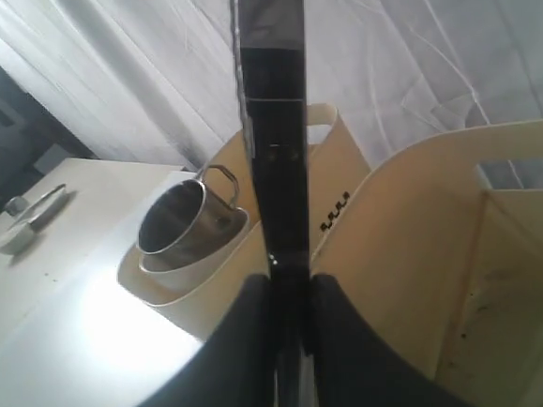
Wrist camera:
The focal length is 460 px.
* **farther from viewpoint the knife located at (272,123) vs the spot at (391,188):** spot at (391,188)
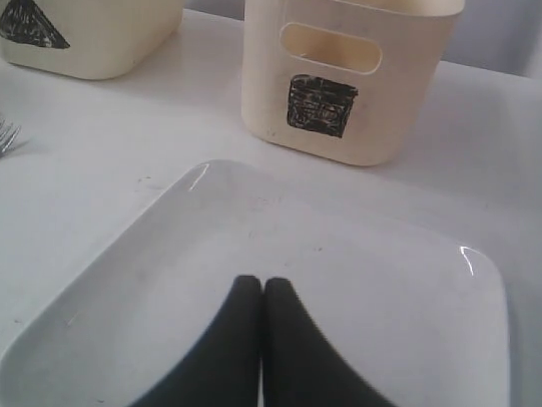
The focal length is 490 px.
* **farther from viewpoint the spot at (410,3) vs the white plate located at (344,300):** spot at (410,3)
